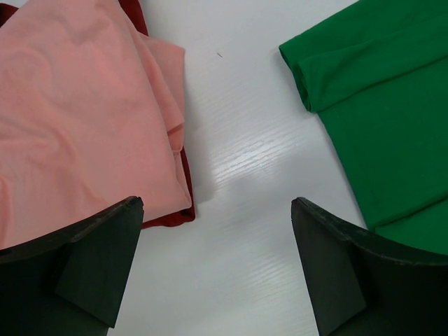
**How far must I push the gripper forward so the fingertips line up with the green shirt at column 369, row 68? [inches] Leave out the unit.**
5.2

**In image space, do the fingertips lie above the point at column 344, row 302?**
yes

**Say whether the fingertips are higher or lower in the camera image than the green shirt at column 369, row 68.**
lower

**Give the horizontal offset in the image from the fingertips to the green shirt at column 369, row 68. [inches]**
right: 5.0

